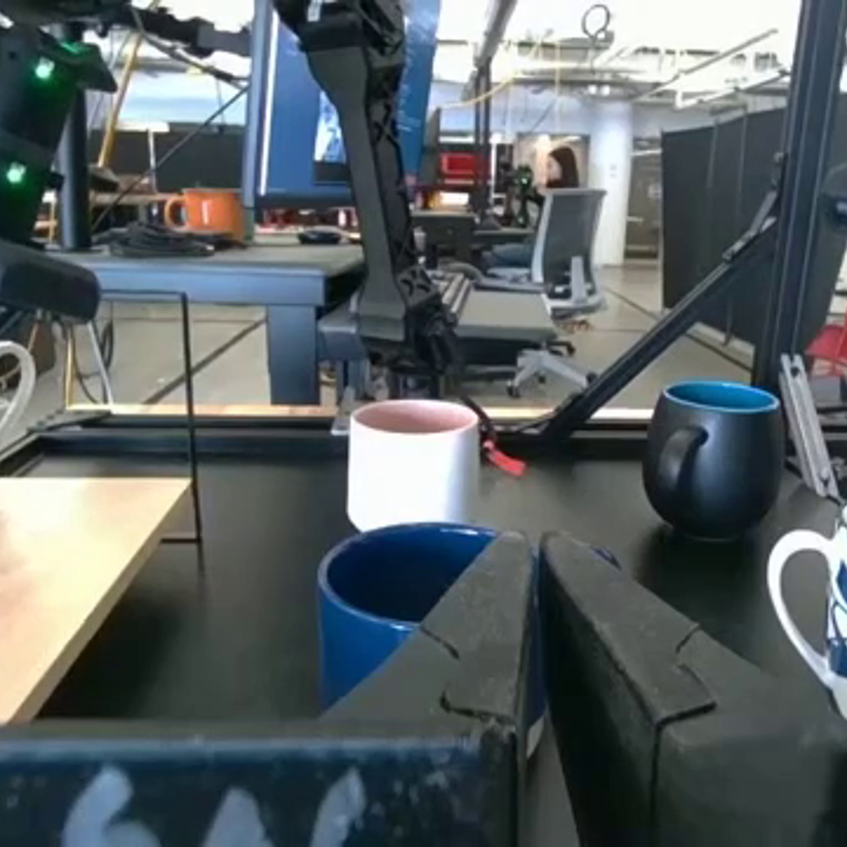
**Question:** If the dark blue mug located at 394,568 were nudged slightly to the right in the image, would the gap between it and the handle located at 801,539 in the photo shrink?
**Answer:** yes

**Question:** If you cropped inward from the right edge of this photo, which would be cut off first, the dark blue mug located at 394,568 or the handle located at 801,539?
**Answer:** the handle

